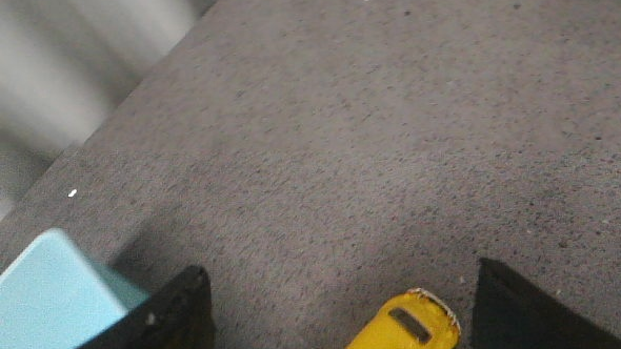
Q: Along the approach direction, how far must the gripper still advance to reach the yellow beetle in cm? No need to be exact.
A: Estimated 13 centimeters.
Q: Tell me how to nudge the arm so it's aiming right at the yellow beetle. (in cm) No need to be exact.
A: Go 4 centimeters right and 11 centimeters down.
